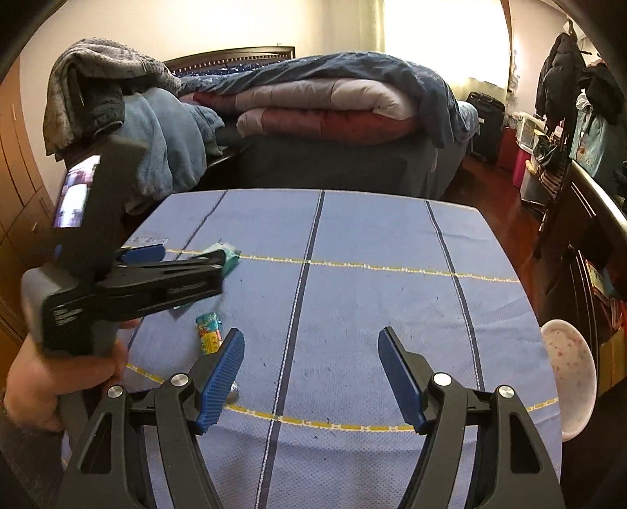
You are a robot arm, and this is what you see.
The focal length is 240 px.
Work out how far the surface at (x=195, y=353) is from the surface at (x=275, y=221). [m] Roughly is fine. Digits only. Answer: 0.19
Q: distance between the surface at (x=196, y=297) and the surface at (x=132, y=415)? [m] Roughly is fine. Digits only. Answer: 0.09
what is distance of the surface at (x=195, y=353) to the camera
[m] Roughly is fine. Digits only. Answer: 0.18
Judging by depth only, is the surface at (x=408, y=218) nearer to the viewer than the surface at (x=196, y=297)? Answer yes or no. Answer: no
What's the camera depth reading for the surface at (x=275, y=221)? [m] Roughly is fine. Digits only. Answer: 0.31
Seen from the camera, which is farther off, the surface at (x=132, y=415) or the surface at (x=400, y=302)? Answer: surface at (x=400, y=302)
